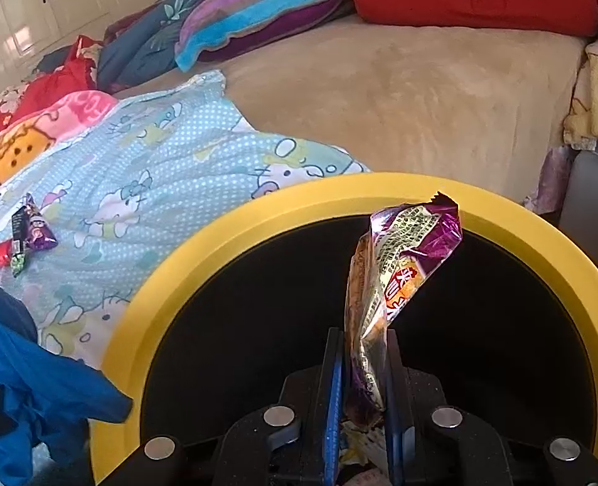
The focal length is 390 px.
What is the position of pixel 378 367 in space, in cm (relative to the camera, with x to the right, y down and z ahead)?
(2.1, 3.4, 10.0)

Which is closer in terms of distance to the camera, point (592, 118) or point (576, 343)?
point (576, 343)

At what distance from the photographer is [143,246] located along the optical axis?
1.000ft

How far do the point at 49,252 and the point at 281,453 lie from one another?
0.400 metres

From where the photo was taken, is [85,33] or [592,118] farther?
[85,33]

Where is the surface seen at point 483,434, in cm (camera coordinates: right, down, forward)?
(3.7, 4.0, 6.6)

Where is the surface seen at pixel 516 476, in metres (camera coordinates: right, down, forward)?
(0.041, 0.047, 0.057)

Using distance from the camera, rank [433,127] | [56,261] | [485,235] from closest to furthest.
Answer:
[485,235] < [56,261] < [433,127]

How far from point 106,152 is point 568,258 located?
556 millimetres

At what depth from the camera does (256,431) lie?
74 millimetres

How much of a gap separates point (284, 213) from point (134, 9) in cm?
300.2

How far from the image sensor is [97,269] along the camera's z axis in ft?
1.010

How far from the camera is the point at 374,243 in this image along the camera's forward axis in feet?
0.375

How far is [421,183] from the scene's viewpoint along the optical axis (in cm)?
22.9

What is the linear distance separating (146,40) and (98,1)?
6.758 feet

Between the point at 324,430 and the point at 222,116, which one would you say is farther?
the point at 222,116

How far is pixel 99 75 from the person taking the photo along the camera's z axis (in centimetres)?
79.8

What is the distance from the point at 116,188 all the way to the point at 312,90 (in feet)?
0.890

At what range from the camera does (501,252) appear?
0.653 feet

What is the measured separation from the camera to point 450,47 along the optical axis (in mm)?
506

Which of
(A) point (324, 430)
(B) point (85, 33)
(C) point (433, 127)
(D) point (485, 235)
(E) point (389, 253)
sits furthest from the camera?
(B) point (85, 33)

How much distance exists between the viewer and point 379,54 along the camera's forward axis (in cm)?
53.9

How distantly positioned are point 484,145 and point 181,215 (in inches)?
14.06
